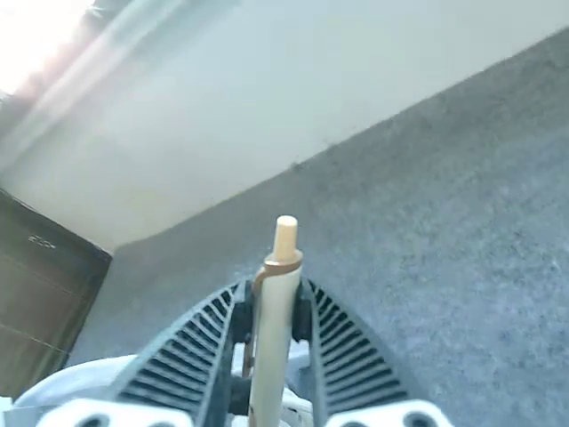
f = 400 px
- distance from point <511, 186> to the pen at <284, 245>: 0.289 m.
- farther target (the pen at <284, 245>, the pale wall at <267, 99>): The pale wall.
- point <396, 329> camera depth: 0.330 m.
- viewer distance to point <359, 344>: 0.098 m.
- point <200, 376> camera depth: 0.088 m.
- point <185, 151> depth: 0.569 m.
